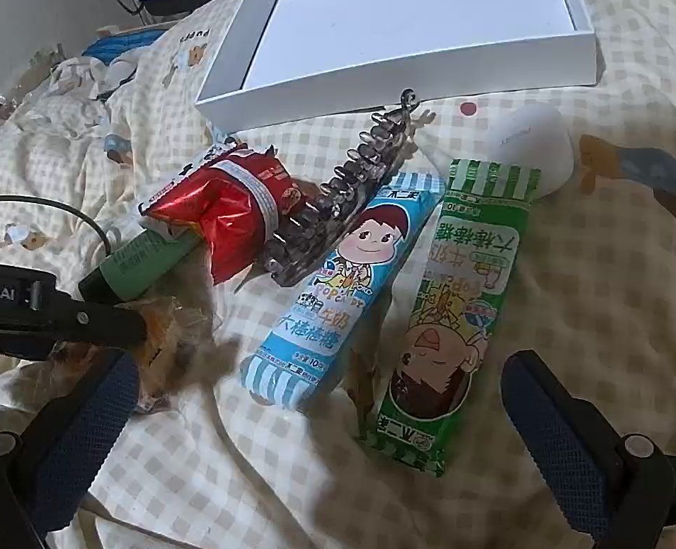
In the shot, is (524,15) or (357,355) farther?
(524,15)

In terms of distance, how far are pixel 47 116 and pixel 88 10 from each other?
3.804 ft

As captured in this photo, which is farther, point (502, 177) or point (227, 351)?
point (227, 351)

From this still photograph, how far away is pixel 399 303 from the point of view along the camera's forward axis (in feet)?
0.638

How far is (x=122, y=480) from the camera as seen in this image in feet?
0.600

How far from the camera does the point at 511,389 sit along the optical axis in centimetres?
9.9

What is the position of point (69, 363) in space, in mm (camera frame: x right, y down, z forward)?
(-132, 48, 185)

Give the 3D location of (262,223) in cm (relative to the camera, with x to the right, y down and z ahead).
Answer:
(-3.8, -2.5, 21.6)

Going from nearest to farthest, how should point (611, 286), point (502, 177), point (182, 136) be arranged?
1. point (611, 286)
2. point (502, 177)
3. point (182, 136)

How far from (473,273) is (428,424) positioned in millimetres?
63

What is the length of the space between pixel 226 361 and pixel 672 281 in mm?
202

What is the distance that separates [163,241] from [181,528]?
0.529ft

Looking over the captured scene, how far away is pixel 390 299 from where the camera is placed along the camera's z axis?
198mm

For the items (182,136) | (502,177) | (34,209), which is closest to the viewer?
(502,177)

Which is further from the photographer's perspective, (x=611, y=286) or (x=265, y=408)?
(x=265, y=408)

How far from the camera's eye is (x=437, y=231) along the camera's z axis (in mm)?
188

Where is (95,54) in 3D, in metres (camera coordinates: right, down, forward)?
(-0.589, -0.523, 0.844)

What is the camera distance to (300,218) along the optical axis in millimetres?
225

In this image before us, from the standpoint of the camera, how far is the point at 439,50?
0.641 feet

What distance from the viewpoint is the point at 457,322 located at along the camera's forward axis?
0.170m

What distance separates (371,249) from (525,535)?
143 mm

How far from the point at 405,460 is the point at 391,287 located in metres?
0.079

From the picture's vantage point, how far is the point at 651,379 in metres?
0.131
